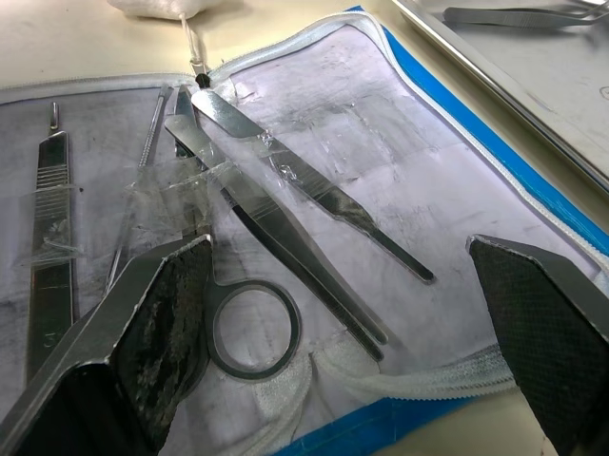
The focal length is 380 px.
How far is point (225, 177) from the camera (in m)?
0.12
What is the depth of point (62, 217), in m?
0.11
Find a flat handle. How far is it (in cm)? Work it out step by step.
Location: (48, 218)
Edges: (32, 255), (74, 257)
Span in pixels = √((74 − 32)² + (257 − 255)²) = 42 px
Actual span ≈ 1.2 cm
Depth = focal length × actual span ÷ span in pixels = 380 × 1.2 ÷ 42 = 10.9 cm
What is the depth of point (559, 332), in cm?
6.6
